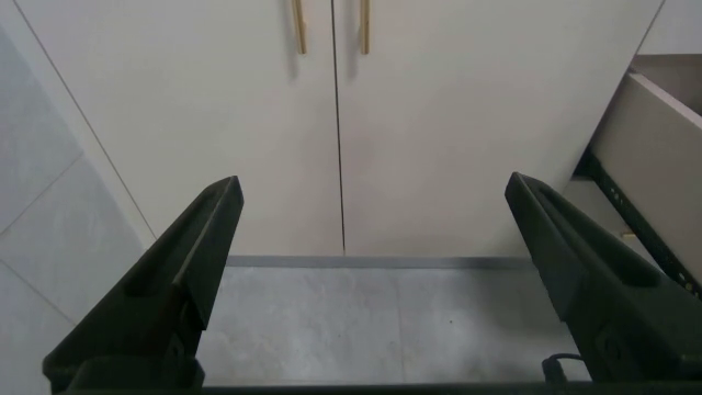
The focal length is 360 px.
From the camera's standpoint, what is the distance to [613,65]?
474mm

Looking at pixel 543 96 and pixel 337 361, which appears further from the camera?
pixel 337 361

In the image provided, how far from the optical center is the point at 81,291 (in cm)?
57.6

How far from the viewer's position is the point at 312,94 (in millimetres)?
506

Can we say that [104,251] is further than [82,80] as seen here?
Yes

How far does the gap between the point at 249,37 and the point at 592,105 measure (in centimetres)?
49.7

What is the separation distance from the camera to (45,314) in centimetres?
51.5

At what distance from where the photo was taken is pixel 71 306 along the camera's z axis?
1.835ft

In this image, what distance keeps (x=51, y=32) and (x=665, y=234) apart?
2.726ft

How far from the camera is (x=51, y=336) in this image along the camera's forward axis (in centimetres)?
52.5

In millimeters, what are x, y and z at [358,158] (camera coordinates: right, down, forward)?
(15, -72, 582)

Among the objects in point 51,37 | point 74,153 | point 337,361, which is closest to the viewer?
point 51,37

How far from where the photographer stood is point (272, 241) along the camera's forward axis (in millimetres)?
722

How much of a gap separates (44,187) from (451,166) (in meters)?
0.622

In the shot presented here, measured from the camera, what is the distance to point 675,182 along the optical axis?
0.434 meters

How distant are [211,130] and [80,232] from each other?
0.277 meters

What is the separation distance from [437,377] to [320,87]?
57.6cm

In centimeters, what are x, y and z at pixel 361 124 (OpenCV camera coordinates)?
(1.9, -11.9, 53.9)

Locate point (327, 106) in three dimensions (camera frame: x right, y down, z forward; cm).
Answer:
(-3.1, -14.0, 51.9)

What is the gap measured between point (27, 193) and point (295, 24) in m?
0.436

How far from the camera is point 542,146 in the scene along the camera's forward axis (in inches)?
22.22

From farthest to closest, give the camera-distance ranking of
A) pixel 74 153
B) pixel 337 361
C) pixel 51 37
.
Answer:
1. pixel 337 361
2. pixel 74 153
3. pixel 51 37

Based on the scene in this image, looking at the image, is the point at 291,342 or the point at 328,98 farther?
the point at 291,342
